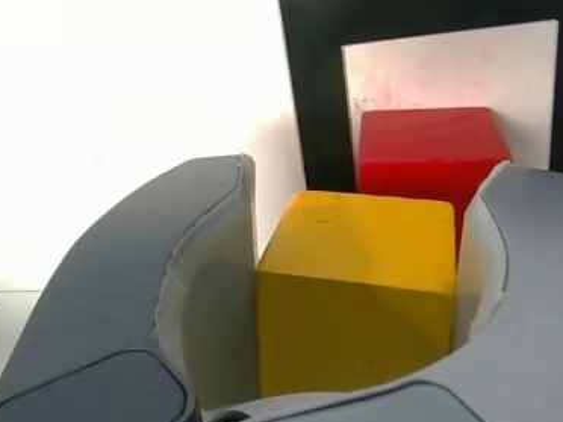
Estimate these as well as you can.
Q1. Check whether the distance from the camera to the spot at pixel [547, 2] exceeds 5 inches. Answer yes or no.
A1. yes

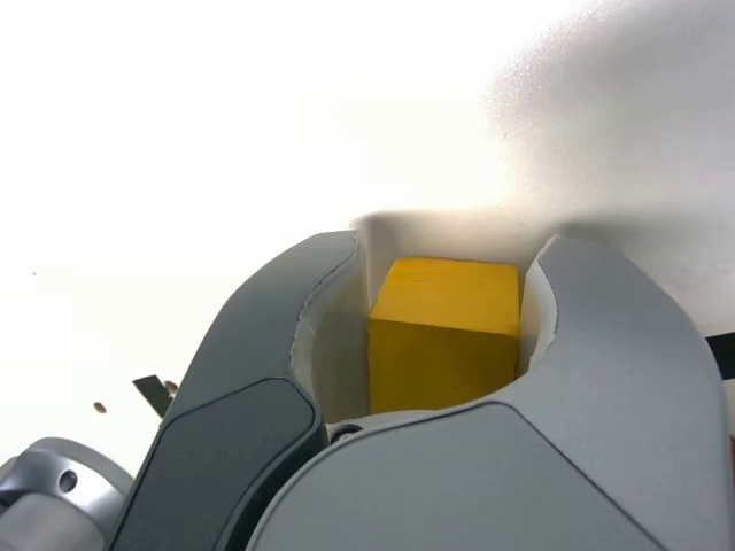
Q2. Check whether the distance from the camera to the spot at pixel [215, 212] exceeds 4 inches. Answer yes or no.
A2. yes

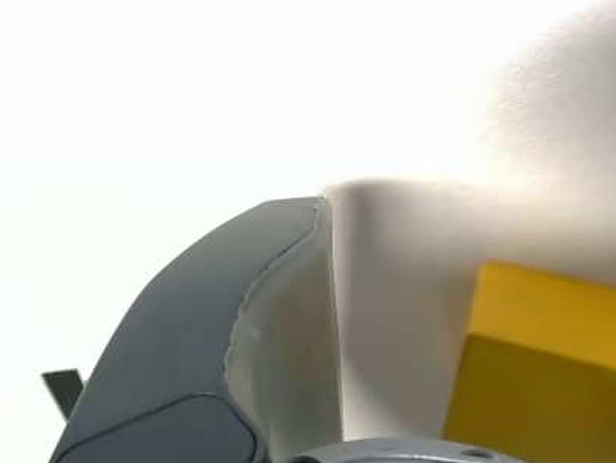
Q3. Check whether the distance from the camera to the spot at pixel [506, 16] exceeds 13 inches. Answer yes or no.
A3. no

